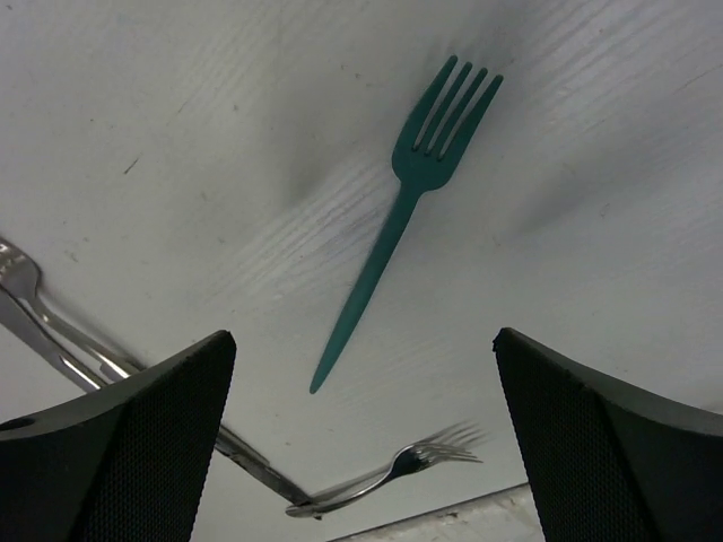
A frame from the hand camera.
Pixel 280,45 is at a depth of 139 mm.
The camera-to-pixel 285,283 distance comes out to 196 mm.
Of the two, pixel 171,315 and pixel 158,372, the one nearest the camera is pixel 158,372.
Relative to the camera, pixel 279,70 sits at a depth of 144 mm.
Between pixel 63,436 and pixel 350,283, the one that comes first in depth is pixel 63,436.
